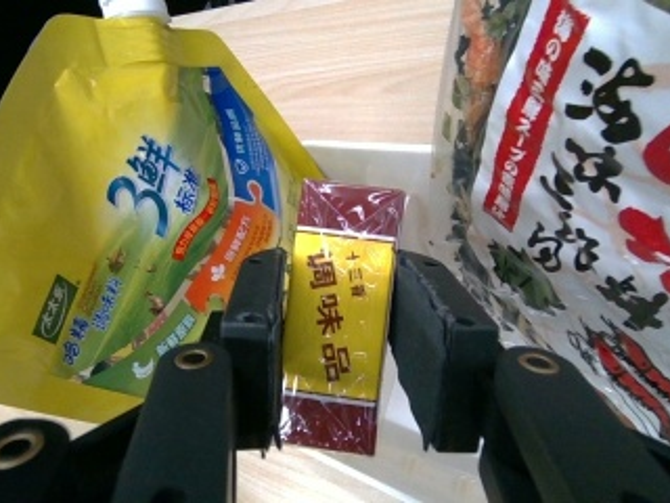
At what distance from the camera does the spot at (528,369) appear?
Options: 34mm | 69mm | 140mm | 17mm
-> 69mm
In terms of distance to the camera, which is greater: the spot at (572,99) or the spot at (551,376)?
Options: the spot at (551,376) | the spot at (572,99)
-> the spot at (572,99)
Range to the spot at (260,22)?
Options: 277mm | 425mm
-> 425mm
Which is further off, the spot at (93,53) or the spot at (172,74)?
Options: the spot at (93,53) | the spot at (172,74)
-> the spot at (172,74)
Range to the spot at (158,330)?
Options: 75mm | 148mm | 105mm
-> 148mm
What's the length of the vector from the spot at (572,99) to the spot at (172,74)?
Options: 86mm | 120mm
-> 120mm
Straight-line distance, the spot at (528,369) to the spot at (551,376) (mm)?
-> 3mm
